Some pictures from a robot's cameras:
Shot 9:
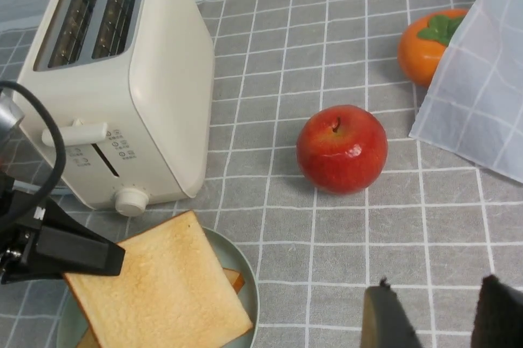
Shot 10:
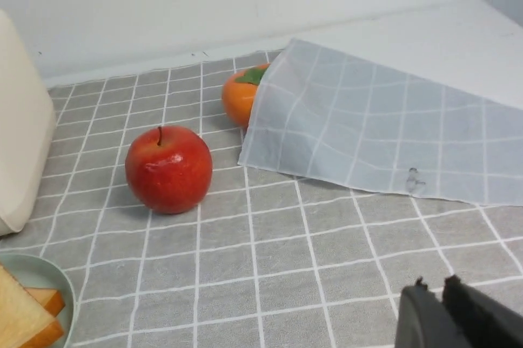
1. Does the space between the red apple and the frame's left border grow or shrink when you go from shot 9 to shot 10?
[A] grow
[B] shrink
[B]
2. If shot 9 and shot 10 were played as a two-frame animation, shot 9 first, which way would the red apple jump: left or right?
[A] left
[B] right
[A]
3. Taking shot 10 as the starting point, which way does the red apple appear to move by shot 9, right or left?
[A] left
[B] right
[B]
